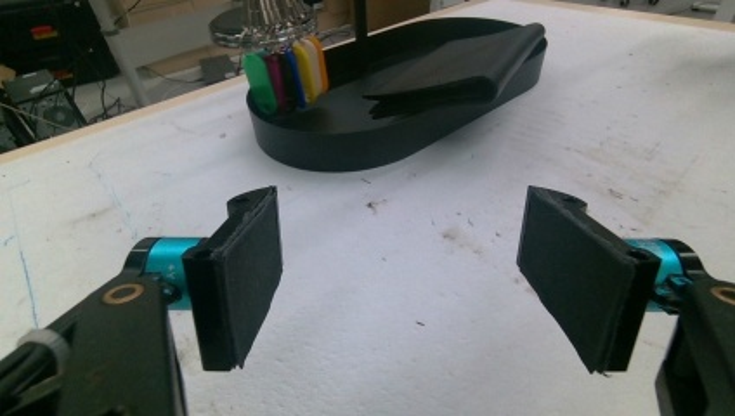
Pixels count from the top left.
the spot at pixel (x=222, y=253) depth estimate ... 7.1 centimetres
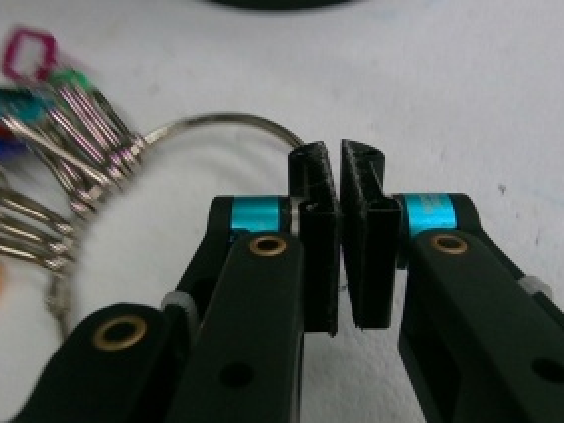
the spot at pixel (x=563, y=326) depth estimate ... 6.4 centimetres
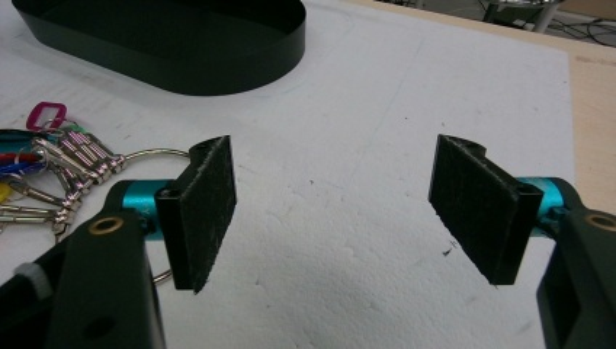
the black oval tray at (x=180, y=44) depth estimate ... 29.2 centimetres
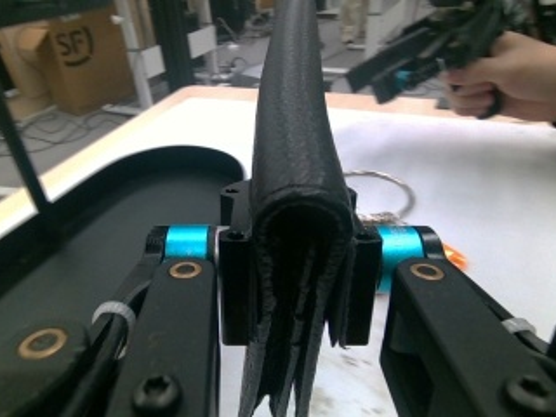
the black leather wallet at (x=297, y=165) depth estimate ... 7.6 centimetres
